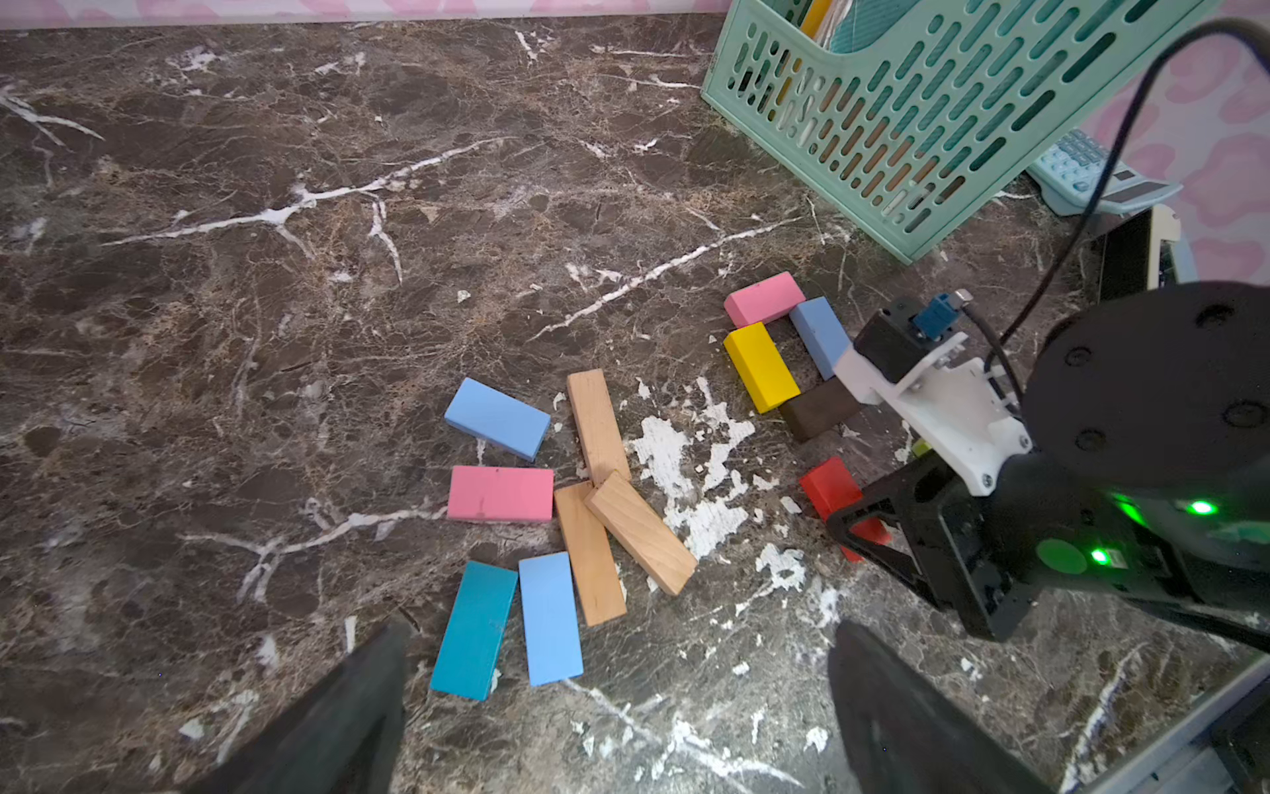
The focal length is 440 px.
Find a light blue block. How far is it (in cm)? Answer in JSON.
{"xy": [819, 337], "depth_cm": 34.6}
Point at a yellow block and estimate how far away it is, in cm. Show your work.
Position in the image: (759, 368)
Edges: (741, 329), (780, 404)
Size in the image = sqrt((780 - 741)^2 + (404 - 329)^2) = 85 px
Real size ≈ 6.0 cm
Depth = focal length * real size / size in the image = 440 * 6.0 / 85 = 31.1 cm
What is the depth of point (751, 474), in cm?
31.3
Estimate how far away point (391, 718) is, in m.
0.084
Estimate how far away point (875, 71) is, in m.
0.341
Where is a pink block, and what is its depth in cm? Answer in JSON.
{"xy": [762, 300], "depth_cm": 35.3}
